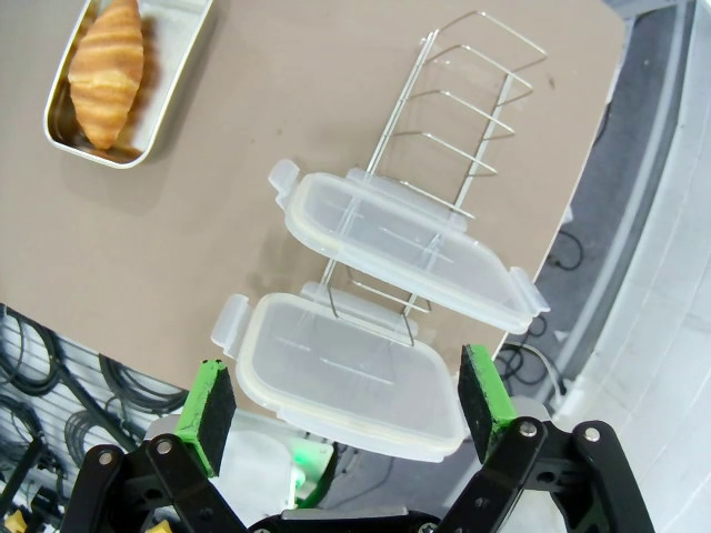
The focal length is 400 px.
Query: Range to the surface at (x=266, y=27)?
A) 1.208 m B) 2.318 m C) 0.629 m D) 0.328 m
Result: D) 0.328 m
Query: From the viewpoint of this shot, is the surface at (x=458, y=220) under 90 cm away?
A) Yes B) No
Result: A) Yes
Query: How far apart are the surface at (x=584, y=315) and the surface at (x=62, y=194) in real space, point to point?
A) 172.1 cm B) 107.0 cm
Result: A) 172.1 cm
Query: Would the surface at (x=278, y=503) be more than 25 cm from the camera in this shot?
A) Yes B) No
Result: A) Yes
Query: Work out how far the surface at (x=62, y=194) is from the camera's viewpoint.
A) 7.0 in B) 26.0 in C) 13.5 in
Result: C) 13.5 in
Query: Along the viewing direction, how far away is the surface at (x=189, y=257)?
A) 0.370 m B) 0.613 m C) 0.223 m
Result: A) 0.370 m
